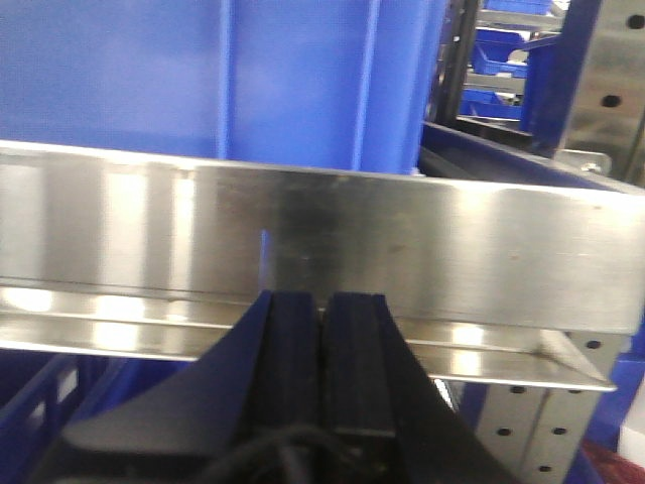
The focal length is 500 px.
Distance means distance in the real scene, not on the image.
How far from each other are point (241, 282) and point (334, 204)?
0.193 ft

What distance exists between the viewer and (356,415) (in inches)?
2.86

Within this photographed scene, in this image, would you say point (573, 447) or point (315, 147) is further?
point (573, 447)

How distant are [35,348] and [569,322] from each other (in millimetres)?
253

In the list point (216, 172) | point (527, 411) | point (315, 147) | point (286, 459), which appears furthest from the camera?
point (527, 411)

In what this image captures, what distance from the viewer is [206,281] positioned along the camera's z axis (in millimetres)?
238

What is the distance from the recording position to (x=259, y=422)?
0.235 feet

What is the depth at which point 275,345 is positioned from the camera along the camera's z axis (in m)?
0.09

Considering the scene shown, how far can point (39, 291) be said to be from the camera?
0.24m

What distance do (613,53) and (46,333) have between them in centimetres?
36.3

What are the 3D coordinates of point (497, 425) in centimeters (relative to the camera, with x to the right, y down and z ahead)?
(15.9, 17.6, 42.9)

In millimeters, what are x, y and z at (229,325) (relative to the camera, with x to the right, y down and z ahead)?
(-38, 50, 235)

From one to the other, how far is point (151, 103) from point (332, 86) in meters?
0.09

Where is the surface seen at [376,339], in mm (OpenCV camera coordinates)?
(13, 23, 96)

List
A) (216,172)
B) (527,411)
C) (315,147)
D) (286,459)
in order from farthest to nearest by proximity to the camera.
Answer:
1. (527,411)
2. (315,147)
3. (216,172)
4. (286,459)

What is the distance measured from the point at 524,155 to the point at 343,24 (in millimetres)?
199

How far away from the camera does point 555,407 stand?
0.42 m

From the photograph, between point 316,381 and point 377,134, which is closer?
point 316,381

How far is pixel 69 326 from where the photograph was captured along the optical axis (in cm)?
23.7

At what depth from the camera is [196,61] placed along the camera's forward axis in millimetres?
230

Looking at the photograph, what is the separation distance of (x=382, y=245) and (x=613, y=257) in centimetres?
10.9

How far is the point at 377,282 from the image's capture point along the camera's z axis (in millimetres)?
234

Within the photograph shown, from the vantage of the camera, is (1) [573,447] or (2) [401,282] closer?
(2) [401,282]
